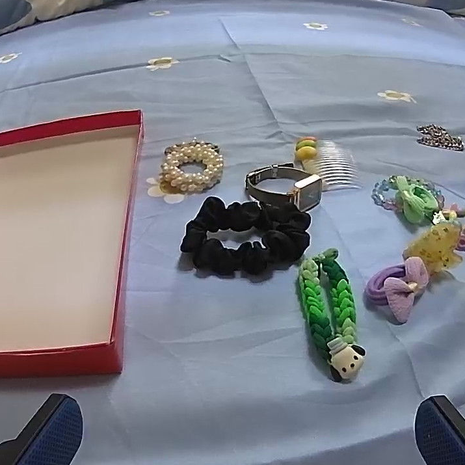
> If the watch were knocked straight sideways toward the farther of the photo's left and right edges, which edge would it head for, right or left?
left
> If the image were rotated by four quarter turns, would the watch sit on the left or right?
right
